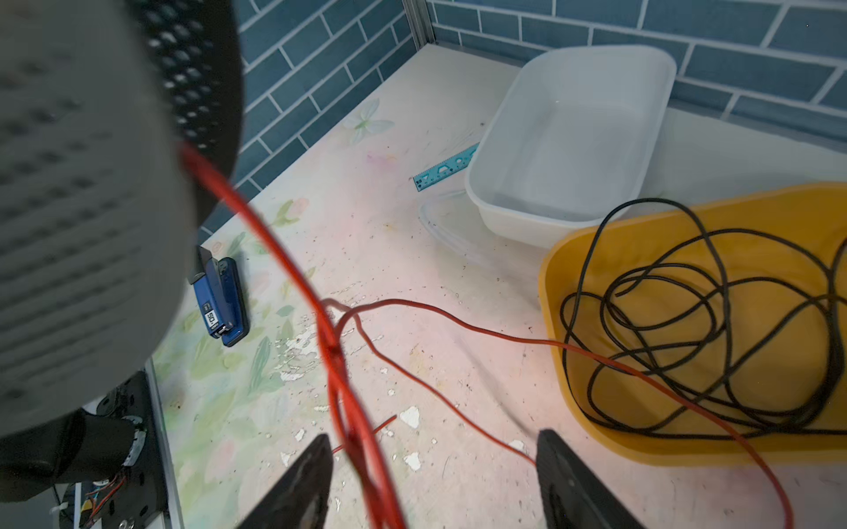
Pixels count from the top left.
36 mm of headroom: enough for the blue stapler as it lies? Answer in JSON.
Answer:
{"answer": false}
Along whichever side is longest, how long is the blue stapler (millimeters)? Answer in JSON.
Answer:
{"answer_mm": 144}
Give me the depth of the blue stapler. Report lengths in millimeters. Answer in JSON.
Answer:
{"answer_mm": 412}
